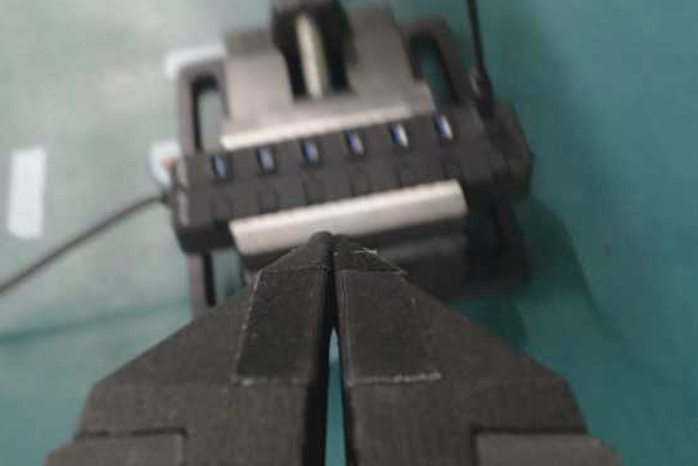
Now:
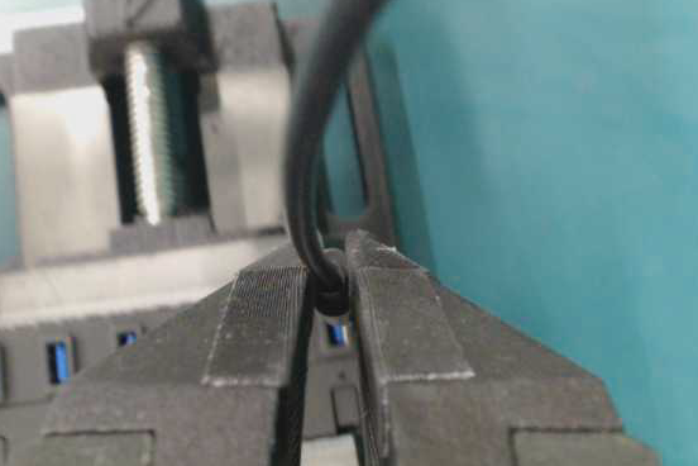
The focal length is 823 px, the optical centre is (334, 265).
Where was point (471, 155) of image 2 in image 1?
[532, 88]
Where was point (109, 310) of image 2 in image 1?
[293, 135]
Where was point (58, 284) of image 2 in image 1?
[261, 124]
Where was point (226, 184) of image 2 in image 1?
[363, 93]
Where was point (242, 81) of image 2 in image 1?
[370, 41]
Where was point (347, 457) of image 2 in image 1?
[455, 198]
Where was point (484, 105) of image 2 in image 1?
[538, 61]
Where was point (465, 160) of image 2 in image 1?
[528, 91]
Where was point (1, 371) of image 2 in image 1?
[228, 166]
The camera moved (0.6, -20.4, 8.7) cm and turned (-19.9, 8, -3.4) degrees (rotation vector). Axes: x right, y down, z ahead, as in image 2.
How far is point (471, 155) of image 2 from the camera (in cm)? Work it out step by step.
Match in image 1: (532, 88)
Lens distortion: small
Corrected for the turn = (532, 88) rotated by (19.9, -8, 3.4) degrees = (453, -229)
Parallax in y = -229 − 155 = -384 px
Pixels from centre = -229 − 265 = -494 px
Depth = (focal length × move down − pixels from centre × move ahead) ÷ parallax = (823 × (-20.4) − (-494) × 8.7) ÷ (-384) = (-16789.2 − (-4297.8)) ÷ (-384) = -12491.4 ÷ (-384) = 32.5 cm
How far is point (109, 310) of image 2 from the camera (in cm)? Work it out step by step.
Match in image 1: (293, 135)
Lens distortion: small
Corrected for the turn = (293, 135) rotated by (19.9, -8, 3.4) degrees = (180, -201)
Parallax in y = -201 − 310 = -511 px
Pixels from centre = -201 − 265 = -466 px
Depth = (focal length × move down − pixels from centre × move ahead) ÷ parallax = (823 × (-20.4) − (-466) × 8.7) ÷ (-511) = (-16789.2 − (-4054.2)) ÷ (-511) = -12735 ÷ (-511) = 24.9 cm
